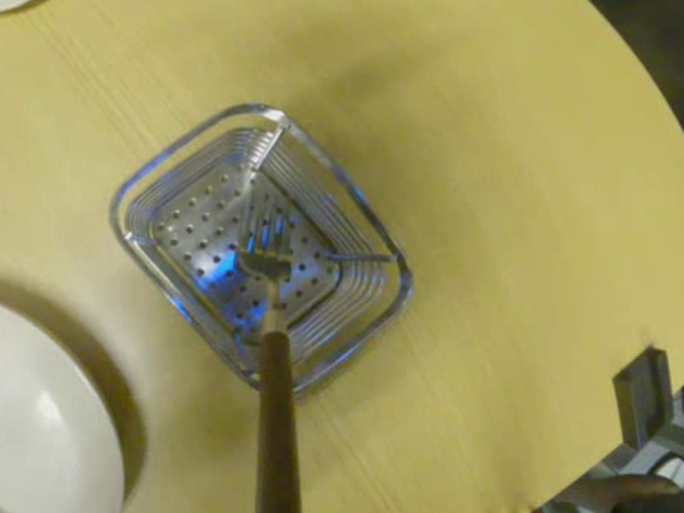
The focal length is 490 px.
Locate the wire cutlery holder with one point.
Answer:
(181, 192)

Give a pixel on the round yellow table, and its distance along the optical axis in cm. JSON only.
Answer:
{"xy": [478, 122], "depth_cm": 31.3}

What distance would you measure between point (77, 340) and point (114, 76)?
18.4 centimetres

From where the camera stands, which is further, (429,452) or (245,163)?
(429,452)

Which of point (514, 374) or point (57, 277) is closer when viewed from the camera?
point (57, 277)

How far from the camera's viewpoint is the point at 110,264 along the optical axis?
0.809ft

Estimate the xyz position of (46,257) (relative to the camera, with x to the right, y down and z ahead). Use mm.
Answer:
(-161, -8, 237)

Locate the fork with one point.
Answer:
(275,449)

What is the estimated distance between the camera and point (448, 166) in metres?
0.303

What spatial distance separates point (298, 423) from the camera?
0.265m

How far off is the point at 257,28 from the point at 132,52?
3.08 inches

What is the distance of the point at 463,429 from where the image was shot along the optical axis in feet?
0.966

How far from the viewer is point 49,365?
218 mm

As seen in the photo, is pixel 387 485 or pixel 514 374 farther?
pixel 514 374

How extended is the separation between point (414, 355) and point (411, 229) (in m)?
0.086

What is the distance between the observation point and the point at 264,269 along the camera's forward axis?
262 millimetres

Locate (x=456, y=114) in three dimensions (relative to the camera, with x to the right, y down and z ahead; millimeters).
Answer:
(78, -112, 309)

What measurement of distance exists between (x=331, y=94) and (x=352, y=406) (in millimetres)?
218

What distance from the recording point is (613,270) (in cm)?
33.9

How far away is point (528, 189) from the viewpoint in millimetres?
319
